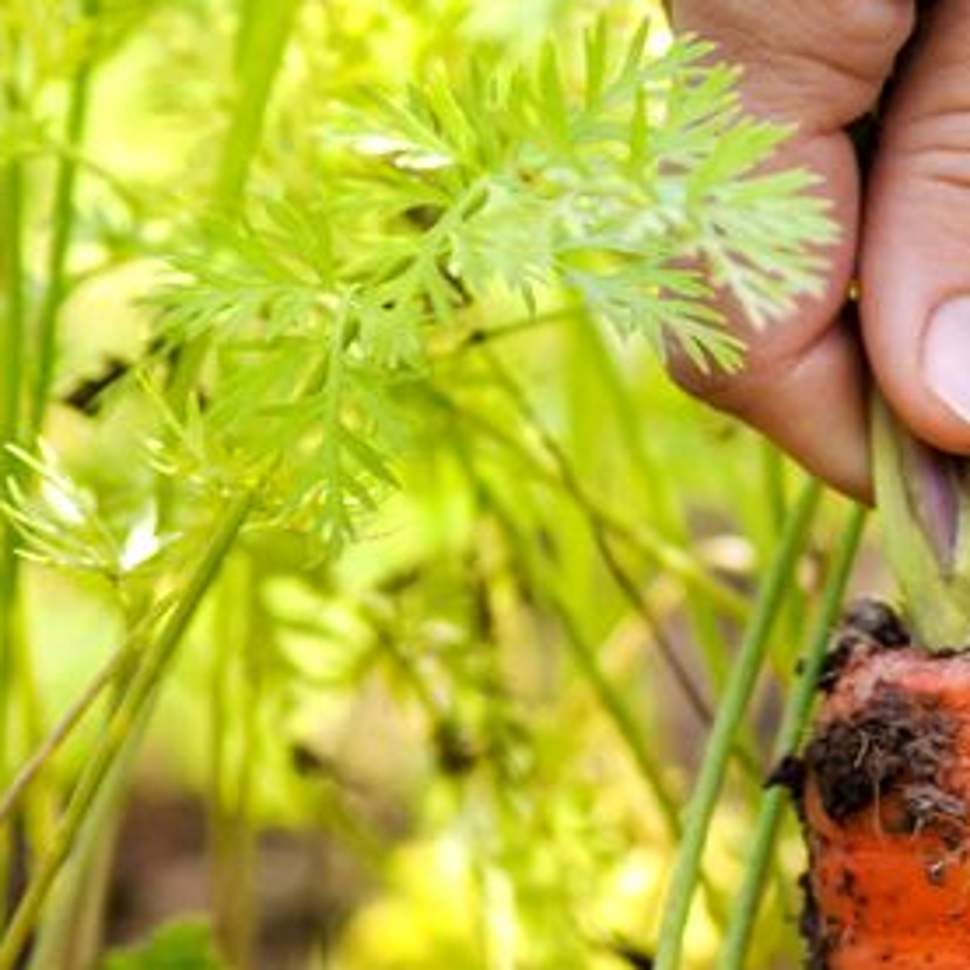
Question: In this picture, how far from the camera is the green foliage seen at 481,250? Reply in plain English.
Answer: Roughly 0.414 m.

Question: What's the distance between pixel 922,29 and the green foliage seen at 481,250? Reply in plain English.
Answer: It's about 0.066 m.

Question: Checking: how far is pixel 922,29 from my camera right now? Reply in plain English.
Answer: It's roughly 0.454 m from the lens.

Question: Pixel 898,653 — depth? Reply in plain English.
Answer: About 0.472 m.

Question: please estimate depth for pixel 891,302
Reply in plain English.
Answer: Maybe 0.448 m.

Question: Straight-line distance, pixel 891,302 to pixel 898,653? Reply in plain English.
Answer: About 0.044 m apart.

